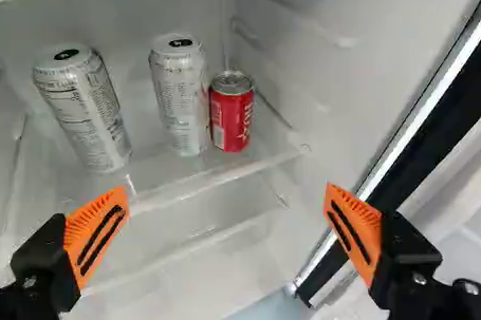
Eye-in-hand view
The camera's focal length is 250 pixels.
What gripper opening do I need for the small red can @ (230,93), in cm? That'd be about 5.3 cm.
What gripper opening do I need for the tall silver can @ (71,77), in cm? That'd be about 6.5 cm.
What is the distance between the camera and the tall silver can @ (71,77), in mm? Roughly 238 mm.
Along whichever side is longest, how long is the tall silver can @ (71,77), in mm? That's around 154 mm.
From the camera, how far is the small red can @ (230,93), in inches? Maybe 11.8 in.
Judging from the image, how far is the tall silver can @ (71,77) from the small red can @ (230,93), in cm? Around 16.5 cm, point to point.
